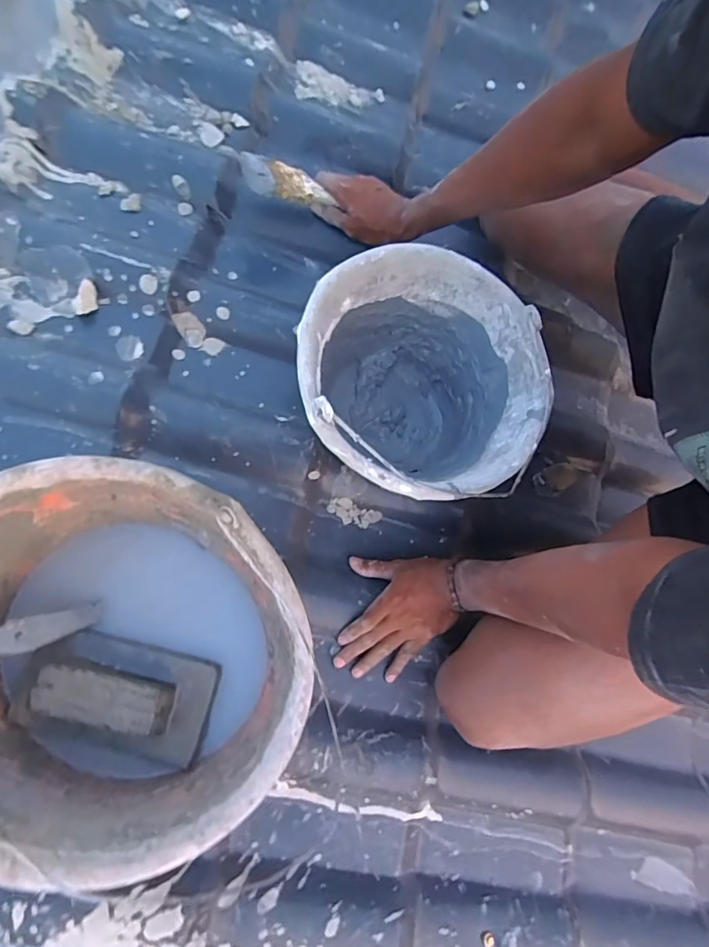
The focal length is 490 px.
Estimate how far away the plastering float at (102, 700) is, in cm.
39.6
